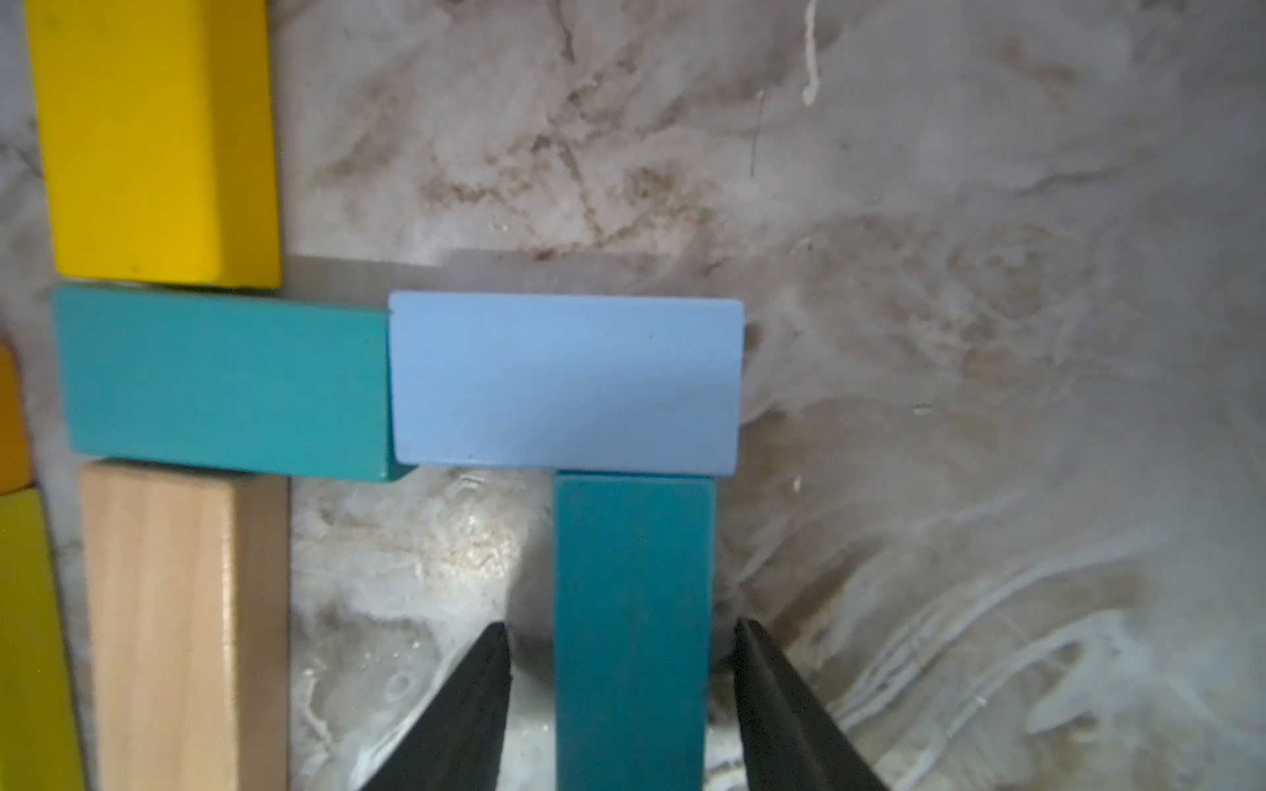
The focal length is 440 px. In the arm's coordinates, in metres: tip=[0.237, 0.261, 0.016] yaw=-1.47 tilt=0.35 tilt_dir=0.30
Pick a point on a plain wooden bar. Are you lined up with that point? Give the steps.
Plain wooden bar: pixel (186, 536)
Spot straight below the gripper: (626, 646)
Offset right in the image: about -0.081 m
Offset up in the image: about 0.026 m
Image right, in the arm's axes = (cos(yaw), sin(yaw)) = (cos(-1.47), sin(-1.47)) = (0.101, -0.995)
Image up, in the arm's axes = (-sin(yaw), cos(yaw)) = (0.995, 0.101)
Move = offset right * image right + offset up * image up = -0.081 * (0.101, -0.995) + 0.026 * (0.995, 0.101) = (0.018, 0.083) m
Target = tip + move = (0.237, 0.261) + (0.018, 0.083) = (0.255, 0.344) m
Distance to move = sqrt(0.018^2 + 0.083^2) = 0.085 m
Lined up (within 0.02 m)? 0.085 >= 0.02, so no
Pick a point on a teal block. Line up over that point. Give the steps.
Teal block: pixel (204, 380)
Spot straight below the gripper: (626, 646)
Offset right in the image: about -0.073 m
Offset up in the image: about 0.054 m
Image right, in the arm's axes = (cos(yaw), sin(yaw)) = (cos(-1.47), sin(-1.47)) = (0.101, -0.995)
Image up, in the arm's axes = (-sin(yaw), cos(yaw)) = (0.995, 0.101)
Move = offset right * image right + offset up * image up = -0.073 * (0.101, -0.995) + 0.054 * (0.995, 0.101) = (0.046, 0.078) m
Target = tip + move = (0.237, 0.261) + (0.046, 0.078) = (0.283, 0.339) m
Distance to move = sqrt(0.046^2 + 0.078^2) = 0.091 m
Lined up before the move (within 0.02 m)? 0.091 >= 0.02, so no
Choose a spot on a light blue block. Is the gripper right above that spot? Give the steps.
Light blue block: pixel (529, 380)
Spot straight below the gripper: (626, 646)
Offset right in the image: about -0.016 m
Offset up in the image: about 0.055 m
Image right, in the arm's axes = (cos(yaw), sin(yaw)) = (cos(-1.47), sin(-1.47)) = (0.101, -0.995)
Image up, in the arm's axes = (-sin(yaw), cos(yaw)) = (0.995, 0.101)
Move = offset right * image right + offset up * image up = -0.016 * (0.101, -0.995) + 0.055 * (0.995, 0.101) = (0.053, 0.021) m
Target = tip + move = (0.237, 0.261) + (0.053, 0.021) = (0.290, 0.282) m
Distance to move = sqrt(0.053^2 + 0.021^2) = 0.057 m
Lined up (within 0.02 m)? 0.057 >= 0.02, so no
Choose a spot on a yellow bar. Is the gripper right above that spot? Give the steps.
Yellow bar: pixel (151, 72)
Spot straight below the gripper: (626, 646)
Offset right in the image: about -0.075 m
Offset up in the image: about 0.100 m
Image right, in the arm's axes = (cos(yaw), sin(yaw)) = (cos(-1.47), sin(-1.47)) = (0.101, -0.995)
Image up, in the arm's axes = (-sin(yaw), cos(yaw)) = (0.995, 0.101)
Move = offset right * image right + offset up * image up = -0.075 * (0.101, -0.995) + 0.100 * (0.995, 0.101) = (0.092, 0.085) m
Target = tip + move = (0.237, 0.261) + (0.092, 0.085) = (0.329, 0.346) m
Distance to move = sqrt(0.092^2 + 0.085^2) = 0.125 m
Lined up (within 0.02 m)? 0.125 >= 0.02, so no
